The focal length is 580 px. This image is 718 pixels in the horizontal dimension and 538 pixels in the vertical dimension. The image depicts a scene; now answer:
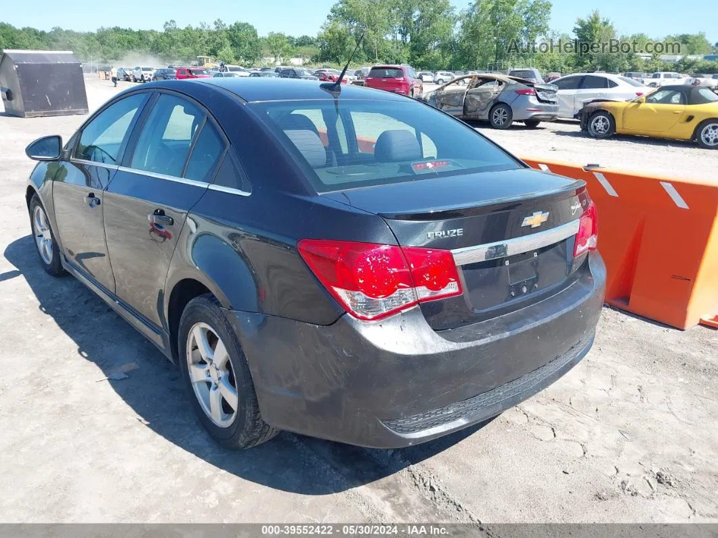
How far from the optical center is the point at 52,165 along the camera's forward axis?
4.55 metres

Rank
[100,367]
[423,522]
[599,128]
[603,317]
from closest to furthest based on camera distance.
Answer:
[423,522] → [100,367] → [603,317] → [599,128]

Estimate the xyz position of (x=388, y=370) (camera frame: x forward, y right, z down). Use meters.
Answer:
(2.08, 0.11, 0.37)

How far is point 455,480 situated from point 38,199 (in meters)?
4.23

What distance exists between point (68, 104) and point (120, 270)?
60.6 ft

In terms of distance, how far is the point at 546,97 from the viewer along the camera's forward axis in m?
17.6

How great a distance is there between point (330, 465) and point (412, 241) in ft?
4.11

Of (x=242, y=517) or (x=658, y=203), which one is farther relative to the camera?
(x=658, y=203)

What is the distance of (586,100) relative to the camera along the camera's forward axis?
18.6 metres

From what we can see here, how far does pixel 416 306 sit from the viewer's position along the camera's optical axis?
213 cm

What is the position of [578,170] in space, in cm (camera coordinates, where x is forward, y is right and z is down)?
(455, 173, -78)

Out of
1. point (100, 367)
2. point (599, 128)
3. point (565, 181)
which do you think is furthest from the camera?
point (599, 128)

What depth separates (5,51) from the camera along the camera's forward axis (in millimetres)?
17937

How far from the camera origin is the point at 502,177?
271 cm

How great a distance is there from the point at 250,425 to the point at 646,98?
15.7 m

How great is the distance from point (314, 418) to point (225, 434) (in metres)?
0.66

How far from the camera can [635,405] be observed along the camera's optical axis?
3.25m

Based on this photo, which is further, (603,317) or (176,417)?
(603,317)

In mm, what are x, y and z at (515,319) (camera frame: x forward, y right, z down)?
(2391, 651, 211)

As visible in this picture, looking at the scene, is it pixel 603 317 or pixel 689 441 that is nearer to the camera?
pixel 689 441

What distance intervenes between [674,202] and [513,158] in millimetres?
1587

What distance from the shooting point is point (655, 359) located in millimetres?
3783

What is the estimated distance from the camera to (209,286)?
2.56m
